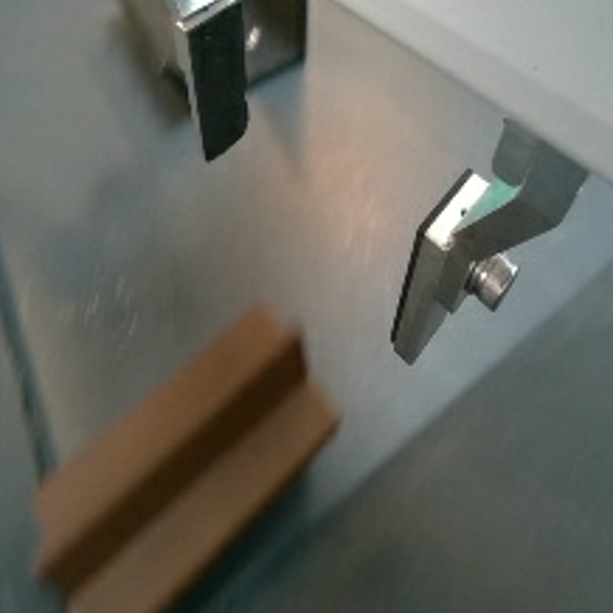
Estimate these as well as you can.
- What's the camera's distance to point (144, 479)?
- 14.1 cm.
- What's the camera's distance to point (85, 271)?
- 23.1 cm.
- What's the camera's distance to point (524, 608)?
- 10.7 cm.
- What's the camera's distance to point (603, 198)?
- 26.8 cm.
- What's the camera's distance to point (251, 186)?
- 26.2 cm.
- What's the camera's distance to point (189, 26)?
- 14.0 cm.
